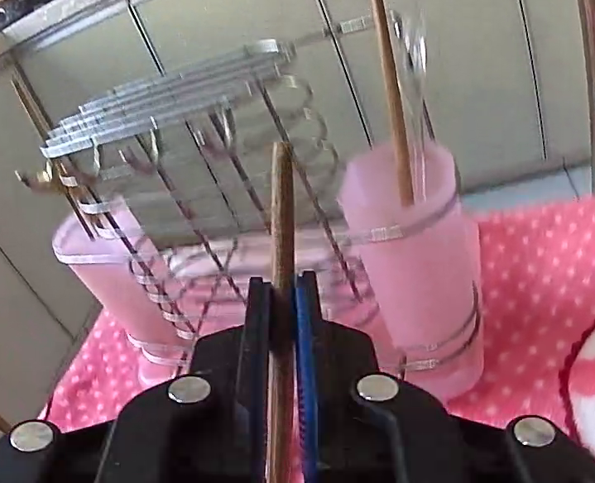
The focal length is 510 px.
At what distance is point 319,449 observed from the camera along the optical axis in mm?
74

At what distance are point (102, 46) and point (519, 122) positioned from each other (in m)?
0.978

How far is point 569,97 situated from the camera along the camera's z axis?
988 mm

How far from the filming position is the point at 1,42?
1.042 metres

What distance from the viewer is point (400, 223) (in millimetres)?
231

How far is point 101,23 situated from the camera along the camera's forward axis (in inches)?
40.03

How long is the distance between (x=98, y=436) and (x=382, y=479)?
0.045m

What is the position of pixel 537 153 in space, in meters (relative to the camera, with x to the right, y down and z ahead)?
(0.571, -0.191, 1.103)

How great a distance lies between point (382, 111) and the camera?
108.5 cm

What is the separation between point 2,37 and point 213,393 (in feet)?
4.304

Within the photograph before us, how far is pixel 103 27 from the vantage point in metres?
1.023

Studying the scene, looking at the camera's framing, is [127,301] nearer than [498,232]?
Yes

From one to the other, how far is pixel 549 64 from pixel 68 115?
1.167 m

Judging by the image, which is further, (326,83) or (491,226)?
(326,83)

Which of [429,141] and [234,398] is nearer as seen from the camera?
[234,398]

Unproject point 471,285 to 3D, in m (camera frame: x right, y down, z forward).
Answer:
(0.100, 0.028, 0.285)

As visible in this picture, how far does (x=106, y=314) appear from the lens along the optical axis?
0.514m
